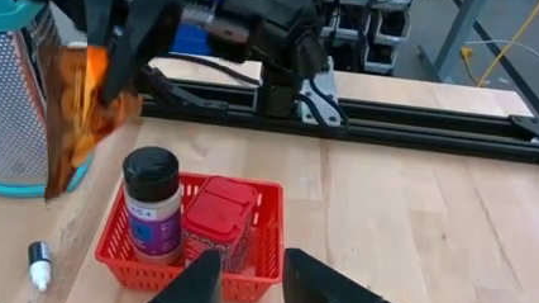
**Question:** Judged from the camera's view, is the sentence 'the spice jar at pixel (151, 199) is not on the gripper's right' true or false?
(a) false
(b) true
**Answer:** b

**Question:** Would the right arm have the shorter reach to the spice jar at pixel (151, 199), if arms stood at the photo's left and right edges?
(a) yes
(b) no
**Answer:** b

